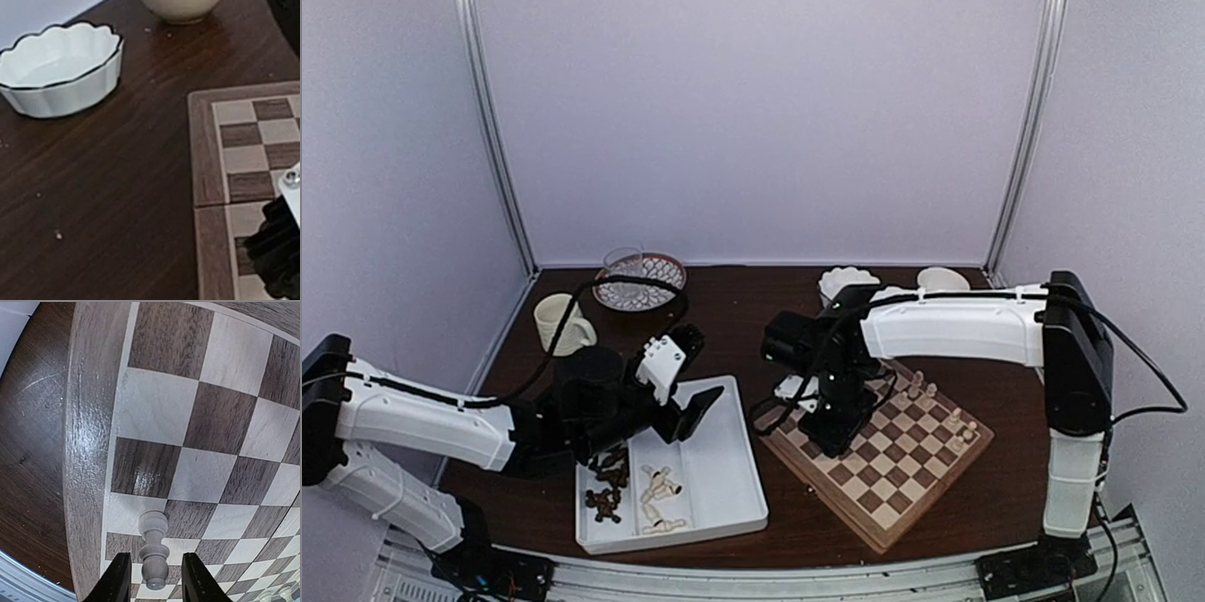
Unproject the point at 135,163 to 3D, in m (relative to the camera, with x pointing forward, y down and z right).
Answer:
(0.420, 0.011, -0.013)

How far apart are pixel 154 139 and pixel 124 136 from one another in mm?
29

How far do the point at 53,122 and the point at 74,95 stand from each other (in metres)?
0.038

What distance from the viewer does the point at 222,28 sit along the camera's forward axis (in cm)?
59.3

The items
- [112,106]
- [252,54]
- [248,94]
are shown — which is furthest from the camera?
[252,54]

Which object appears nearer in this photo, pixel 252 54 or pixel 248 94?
pixel 248 94

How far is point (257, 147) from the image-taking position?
0.373 meters

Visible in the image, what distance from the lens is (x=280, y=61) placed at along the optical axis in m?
0.514

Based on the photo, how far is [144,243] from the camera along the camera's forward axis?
34.9cm

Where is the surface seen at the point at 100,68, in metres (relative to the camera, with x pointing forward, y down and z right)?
(0.470, -0.076, -0.046)

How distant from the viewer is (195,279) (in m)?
0.318

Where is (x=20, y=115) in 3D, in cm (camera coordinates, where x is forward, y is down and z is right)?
(51.0, -3.7, -13.3)

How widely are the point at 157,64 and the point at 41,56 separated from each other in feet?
0.435

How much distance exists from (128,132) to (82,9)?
0.358 meters

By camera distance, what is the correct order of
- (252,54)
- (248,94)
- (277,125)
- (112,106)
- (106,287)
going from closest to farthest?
1. (106,287)
2. (277,125)
3. (248,94)
4. (112,106)
5. (252,54)

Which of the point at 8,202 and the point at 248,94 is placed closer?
the point at 8,202

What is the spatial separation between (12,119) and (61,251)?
19.8 cm

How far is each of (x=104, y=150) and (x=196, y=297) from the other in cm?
17.6

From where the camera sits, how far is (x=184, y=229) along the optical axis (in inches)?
13.95

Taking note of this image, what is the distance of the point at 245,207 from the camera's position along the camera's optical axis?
0.327 metres

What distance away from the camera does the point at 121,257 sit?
0.342 m

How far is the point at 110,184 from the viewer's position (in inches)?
15.91

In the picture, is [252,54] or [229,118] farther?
[252,54]
